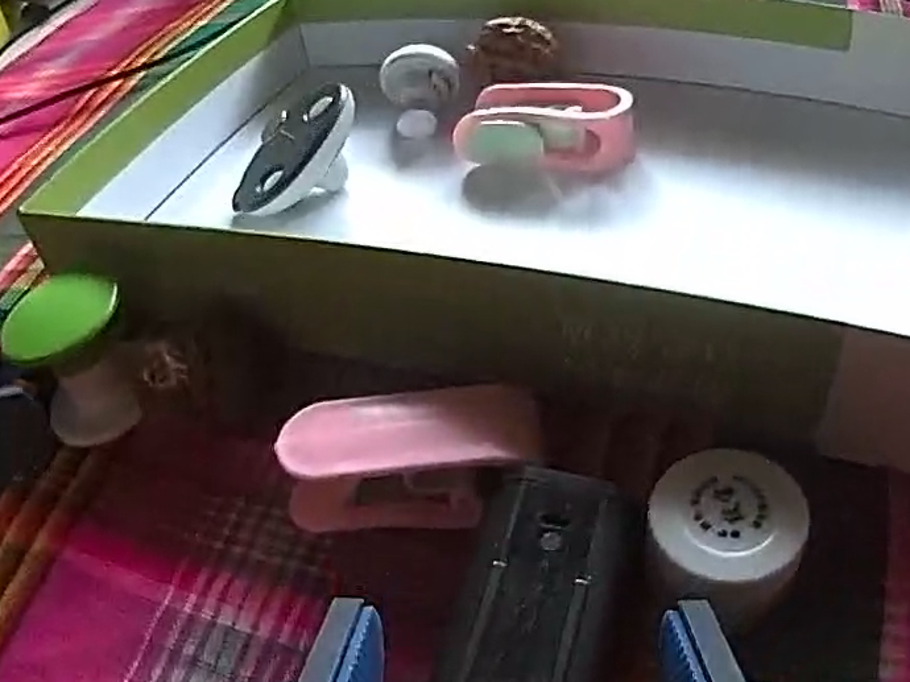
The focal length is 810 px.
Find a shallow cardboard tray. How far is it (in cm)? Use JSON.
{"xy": [807, 261], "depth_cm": 18.7}
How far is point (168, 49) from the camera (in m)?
0.34
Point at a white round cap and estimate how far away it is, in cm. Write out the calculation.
Position in the image: (727, 512)
Opposite edges: (653, 492), (795, 568)
Apparent size = √((795 - 653)² + (568 - 492)²) = 161 px
Real size ≈ 2.6 cm
Distance from the camera = focal length · real size / apparent size = 810 · 2.6 / 161 = 13.1 cm
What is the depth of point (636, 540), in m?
0.13
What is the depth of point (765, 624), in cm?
13.2
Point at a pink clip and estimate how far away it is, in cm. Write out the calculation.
Position in the image: (368, 458)
Opposite edges: (290, 475), (542, 449)
Apparent size = √((542 - 290)² + (475 - 449)²) = 253 px
Real size ≈ 4.3 cm
Distance from the camera = focal length · real size / apparent size = 810 · 4.3 / 253 = 13.8 cm
